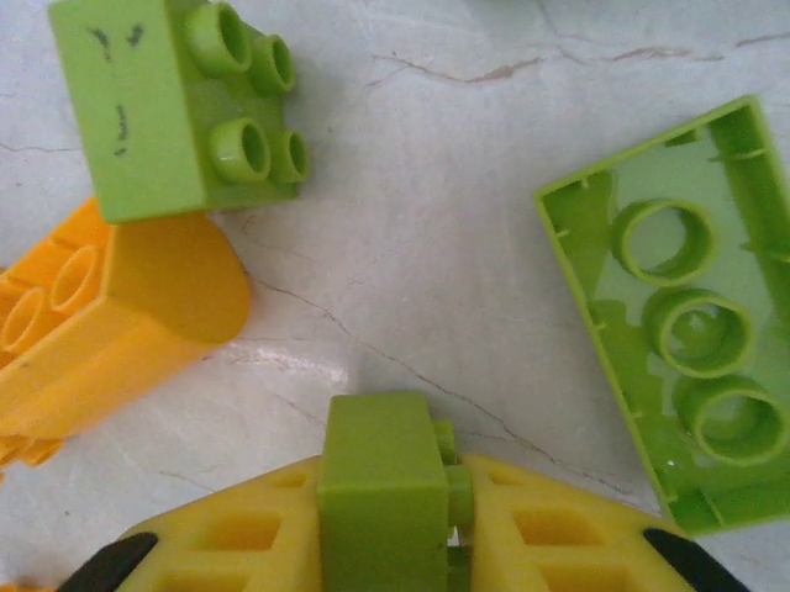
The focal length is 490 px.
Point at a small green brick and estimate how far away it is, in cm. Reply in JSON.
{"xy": [384, 481], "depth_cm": 7.1}
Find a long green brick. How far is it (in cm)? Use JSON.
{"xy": [691, 308], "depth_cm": 7.7}
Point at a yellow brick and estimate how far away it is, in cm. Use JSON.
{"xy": [100, 321], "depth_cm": 7.4}
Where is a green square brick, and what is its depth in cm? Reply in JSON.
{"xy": [159, 110], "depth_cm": 6.7}
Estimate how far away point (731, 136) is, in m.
0.072
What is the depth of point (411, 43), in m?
0.087
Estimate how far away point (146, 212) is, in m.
0.072
